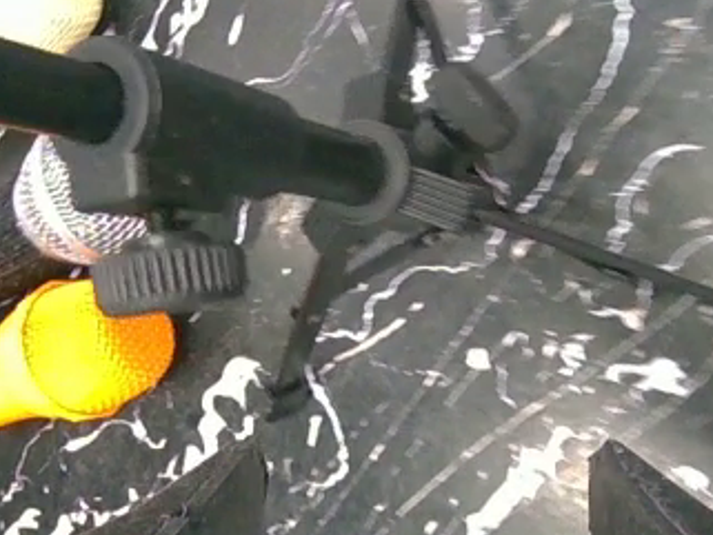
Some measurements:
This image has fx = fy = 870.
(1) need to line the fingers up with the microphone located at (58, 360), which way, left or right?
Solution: Left for the microphone located at (58, 360).
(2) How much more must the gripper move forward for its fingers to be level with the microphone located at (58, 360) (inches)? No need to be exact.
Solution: Roughly 4 in ahead of the tips.
